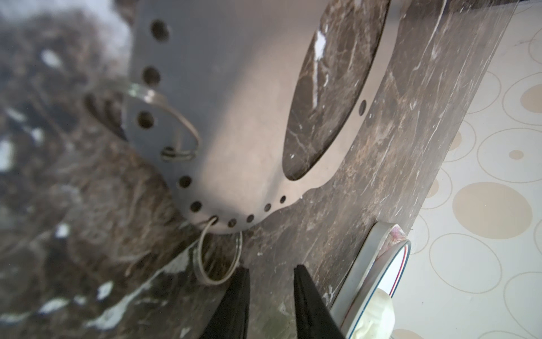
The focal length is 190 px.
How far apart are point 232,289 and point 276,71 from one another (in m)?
0.081

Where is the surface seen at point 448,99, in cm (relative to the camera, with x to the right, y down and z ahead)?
(24.6, -8.8, 26.0)

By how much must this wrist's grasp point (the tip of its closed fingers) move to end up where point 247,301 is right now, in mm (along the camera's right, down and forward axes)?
(-13, 15, 6)

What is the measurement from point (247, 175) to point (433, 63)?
8.34 inches

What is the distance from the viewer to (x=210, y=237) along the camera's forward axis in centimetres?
7.6

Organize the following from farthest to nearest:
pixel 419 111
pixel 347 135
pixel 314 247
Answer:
pixel 419 111
pixel 314 247
pixel 347 135

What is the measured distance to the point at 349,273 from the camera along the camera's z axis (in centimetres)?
21.2

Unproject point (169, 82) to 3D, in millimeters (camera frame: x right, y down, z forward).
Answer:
(-27, -22, 51)

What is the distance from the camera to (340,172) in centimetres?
12.8

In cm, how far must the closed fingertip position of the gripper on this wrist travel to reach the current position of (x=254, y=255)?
1.2

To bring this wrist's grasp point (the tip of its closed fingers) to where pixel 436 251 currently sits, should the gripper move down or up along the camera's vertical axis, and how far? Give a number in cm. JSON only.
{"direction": "down", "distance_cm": 11.8}

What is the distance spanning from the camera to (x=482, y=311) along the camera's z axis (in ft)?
1.159

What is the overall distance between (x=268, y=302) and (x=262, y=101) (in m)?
0.115

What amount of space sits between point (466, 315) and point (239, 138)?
56.1 cm

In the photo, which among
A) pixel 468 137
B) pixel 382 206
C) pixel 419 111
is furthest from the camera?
pixel 468 137

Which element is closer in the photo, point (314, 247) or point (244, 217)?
point (244, 217)

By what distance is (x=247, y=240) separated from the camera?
91mm

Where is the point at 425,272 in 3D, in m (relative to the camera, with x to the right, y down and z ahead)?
(0.341, 0.213, 0.415)

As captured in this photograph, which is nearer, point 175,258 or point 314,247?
point 175,258

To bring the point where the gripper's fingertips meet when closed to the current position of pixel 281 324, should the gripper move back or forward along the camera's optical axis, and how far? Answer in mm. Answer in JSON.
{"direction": "forward", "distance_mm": 49}

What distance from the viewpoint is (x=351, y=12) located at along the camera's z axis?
0.285 feet

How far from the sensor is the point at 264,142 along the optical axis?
0.255 ft

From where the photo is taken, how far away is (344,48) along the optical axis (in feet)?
0.300

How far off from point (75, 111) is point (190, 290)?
0.070 metres

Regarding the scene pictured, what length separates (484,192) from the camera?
385 mm

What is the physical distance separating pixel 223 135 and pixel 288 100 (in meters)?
0.031

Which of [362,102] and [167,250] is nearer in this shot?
[167,250]
